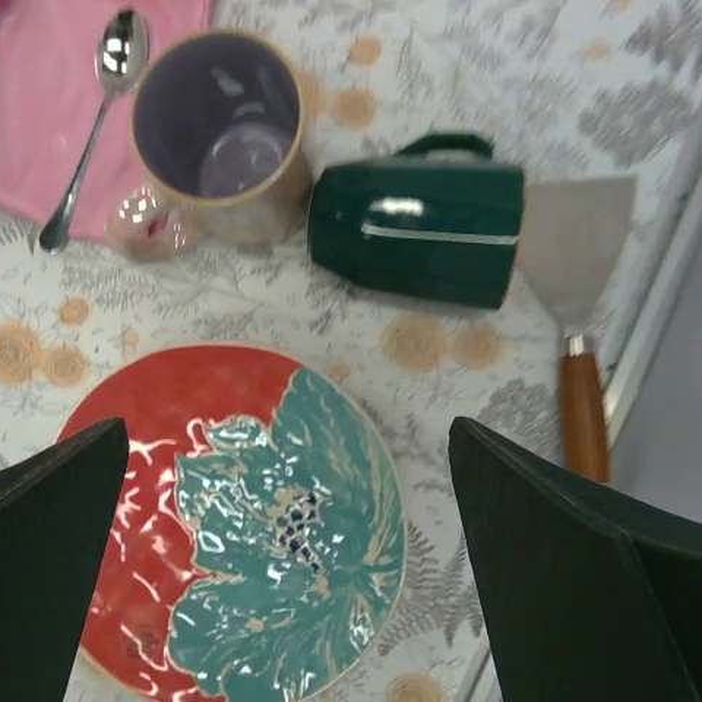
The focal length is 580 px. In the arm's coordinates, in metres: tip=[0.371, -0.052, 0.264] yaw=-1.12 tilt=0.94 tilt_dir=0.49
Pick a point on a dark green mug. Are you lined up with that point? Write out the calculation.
Dark green mug: at (405, 223)
Going straight down, the gripper lands at: (306, 413)
Gap right in the image ≈ 0.053 m
Gap up in the image ≈ 0.100 m
Image right, in the arm's axes = (cos(yaw), sin(yaw)) = (cos(-1.12), sin(-1.12)) = (0.436, -0.900)
Image up, in the arm's axes = (-sin(yaw), cos(yaw)) = (0.900, 0.436)
Move = gap right × image right + gap up × image up = 0.053 × (0.436, -0.900) + 0.100 × (0.900, 0.436) = (0.113, -0.004) m
Goal = tip + move = (0.371, -0.052) + (0.113, -0.004) = (0.484, -0.056) m
Length of the move = √(0.113² + (-0.004)²) = 0.113 m
Lined up (within 0.02 m)? 0.113 ≥ 0.02, so no
